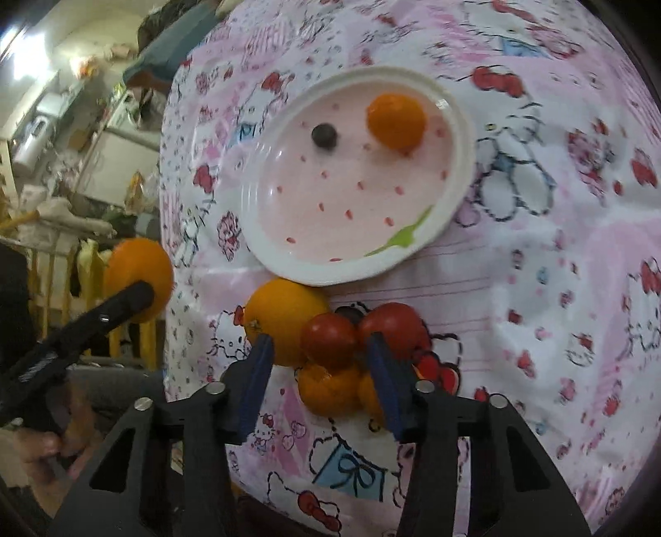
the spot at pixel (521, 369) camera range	0.09 metres.
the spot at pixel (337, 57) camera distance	0.20 metres.
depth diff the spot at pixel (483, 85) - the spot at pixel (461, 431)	0.06 metres.
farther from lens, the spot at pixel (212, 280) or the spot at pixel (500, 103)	The spot at pixel (212, 280).
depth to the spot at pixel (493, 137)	0.12 metres.
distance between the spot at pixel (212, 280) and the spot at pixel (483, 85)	0.30 metres.
